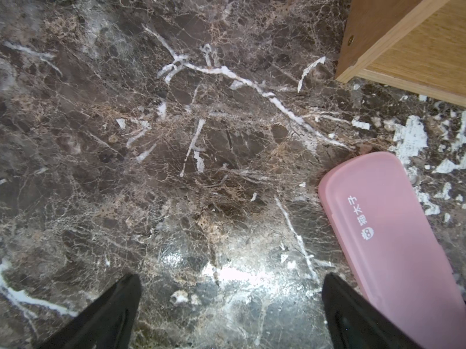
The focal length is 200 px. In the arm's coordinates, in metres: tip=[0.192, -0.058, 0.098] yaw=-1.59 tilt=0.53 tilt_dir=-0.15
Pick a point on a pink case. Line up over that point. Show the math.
Pink case: at (395, 253)
Where the gripper would land: (223, 236)
Offset right in the image ~ 0.147 m
Offset up in the image ~ -0.011 m
Image right, in the arm's axes = (cos(yaw), sin(yaw)) = (cos(-1.59), sin(-1.59)) = (-0.019, -1.000)
Image up, in the arm's axes = (-sin(yaw), cos(yaw)) = (1.000, -0.019)
Move = offset right * image right + offset up * image up = 0.147 * (-0.019, -1.000) + (-0.011) * (1.000, -0.019) = (-0.014, -0.147) m
Goal = tip + move = (0.192, -0.058) + (-0.014, -0.147) = (0.178, -0.205) m
Distance to move = sqrt((-0.014)**2 + (-0.147)**2) = 0.148 m
Already lined up (within 0.02 m)? 0.148 >= 0.02, so no
